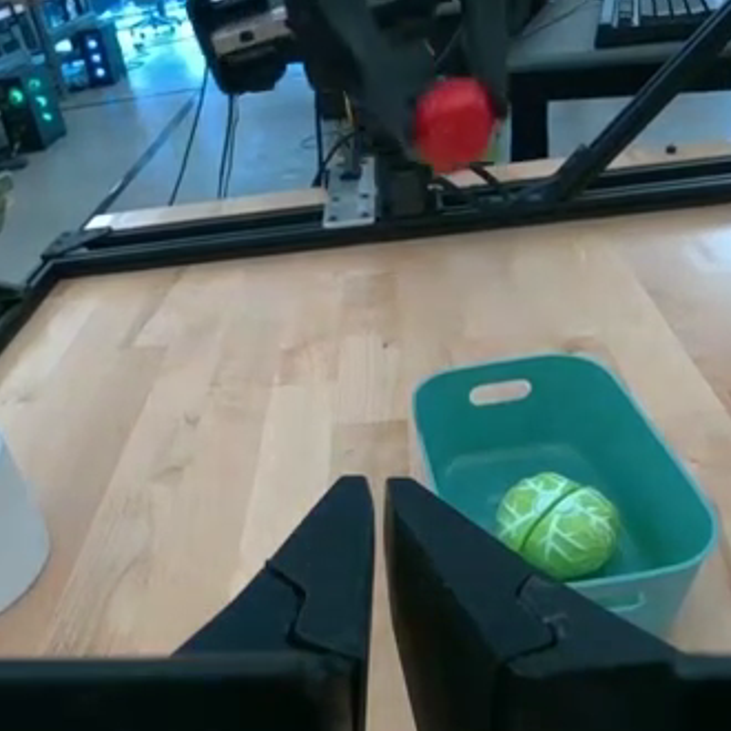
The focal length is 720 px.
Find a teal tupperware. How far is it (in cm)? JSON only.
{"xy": [572, 430], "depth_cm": 39.8}
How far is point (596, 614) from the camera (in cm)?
6.5
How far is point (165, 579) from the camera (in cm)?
37.9
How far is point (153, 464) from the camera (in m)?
0.462
